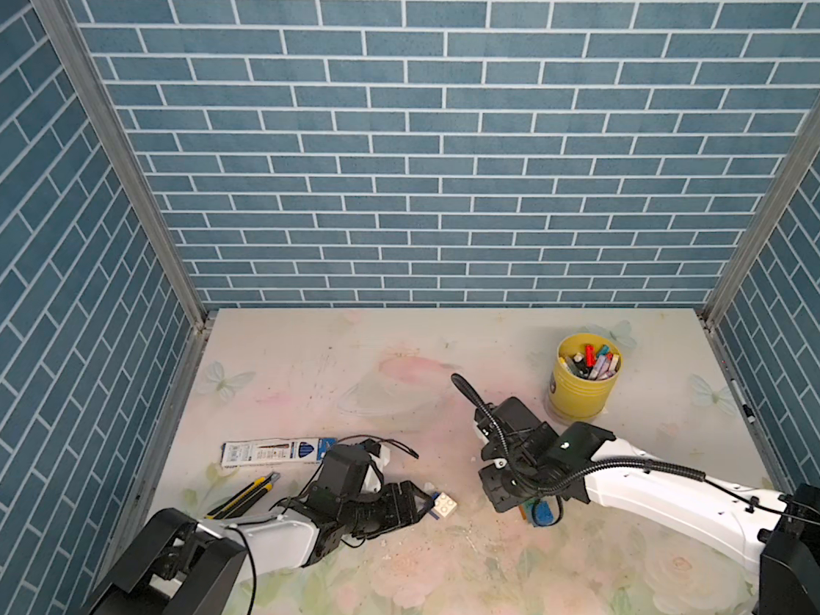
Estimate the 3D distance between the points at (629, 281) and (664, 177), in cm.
25.3
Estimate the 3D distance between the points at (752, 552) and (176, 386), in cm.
109.4
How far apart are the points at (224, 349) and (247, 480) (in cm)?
33.9
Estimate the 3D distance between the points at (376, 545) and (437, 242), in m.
0.603
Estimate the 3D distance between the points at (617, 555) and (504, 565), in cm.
18.7
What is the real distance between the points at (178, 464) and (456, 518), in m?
0.522
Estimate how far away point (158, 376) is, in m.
1.114
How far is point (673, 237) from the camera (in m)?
1.113
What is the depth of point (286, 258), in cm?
115.1
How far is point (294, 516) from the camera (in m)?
0.659
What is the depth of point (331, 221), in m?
1.079
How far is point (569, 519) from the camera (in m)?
0.924
